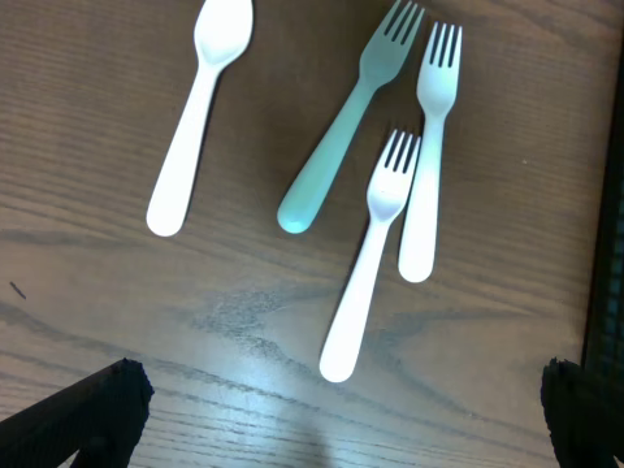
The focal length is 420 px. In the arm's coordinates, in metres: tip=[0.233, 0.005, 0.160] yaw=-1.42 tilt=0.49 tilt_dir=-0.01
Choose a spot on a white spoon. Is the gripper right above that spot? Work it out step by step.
White spoon: pixel (221, 20)
Where the gripper would land: (315, 294)
Error right in the image ~ -0.060 m
Error up in the image ~ 0.168 m
Image right, in the arm's axes = (cos(yaw), sin(yaw)) = (cos(-1.42), sin(-1.42)) = (0.150, -0.989)
Image up, in the arm's axes = (-sin(yaw), cos(yaw)) = (0.989, 0.150)
Move = error right * image right + error up * image up = -0.060 * (0.150, -0.989) + 0.168 * (0.989, 0.150) = (0.157, 0.085) m
Target = tip + move = (0.233, 0.005) + (0.157, 0.085) = (0.390, 0.090) m
Length of the move = sqrt(0.157**2 + 0.085**2) = 0.179 m
Lined up (within 0.02 m)? 0.179 >= 0.02, so no
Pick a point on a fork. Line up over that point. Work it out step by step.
Fork: pixel (388, 190)
Where the gripper would land: (315, 294)
Error right in the image ~ 0.044 m
Error up in the image ~ 0.066 m
Image right, in the arm's axes = (cos(yaw), sin(yaw)) = (cos(-1.42), sin(-1.42)) = (0.150, -0.989)
Image up, in the arm's axes = (-sin(yaw), cos(yaw)) = (0.989, 0.150)
Move = error right * image right + error up * image up = 0.044 * (0.150, -0.989) + 0.066 * (0.989, 0.150) = (0.072, -0.034) m
Target = tip + move = (0.233, 0.005) + (0.072, -0.034) = (0.305, -0.029) m
Length of the move = sqrt(0.072**2 + (-0.034)**2) = 0.080 m
Lined up before moving (within 0.02 m)? 0.080 >= 0.02, so no
